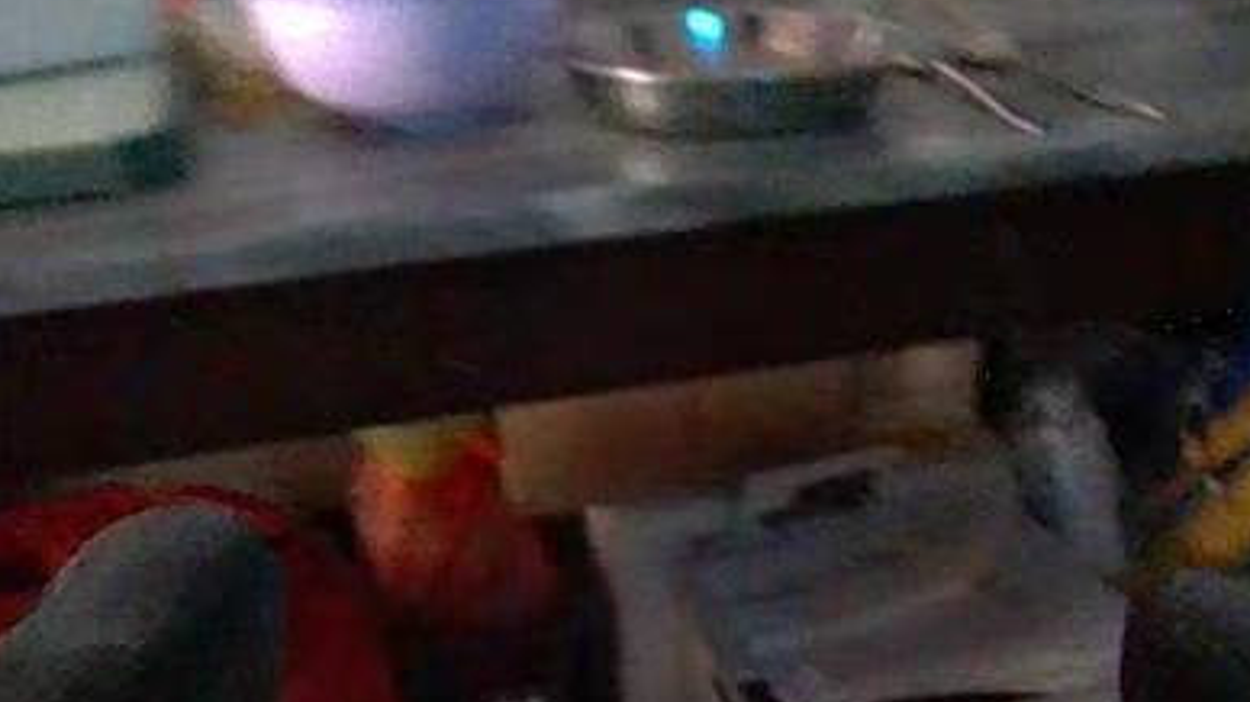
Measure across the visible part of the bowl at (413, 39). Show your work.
Real size ≈ 12.9 cm
Edge pixels: (266, 49), (562, 29)
Size in the image = √((562 - 266)² + (49 - 29)²) = 297 px
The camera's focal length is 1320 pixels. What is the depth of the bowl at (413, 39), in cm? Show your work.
Depth = focal length · real size / size in the image = 1320 · 12.9 / 297 = 57.3 cm
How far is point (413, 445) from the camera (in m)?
1.11
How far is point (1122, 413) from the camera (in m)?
1.24
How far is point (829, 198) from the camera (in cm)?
51.3
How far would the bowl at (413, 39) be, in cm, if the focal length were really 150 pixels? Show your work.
Depth = focal length · real size / size in the image = 150 · 12.9 / 297 = 6.5 cm
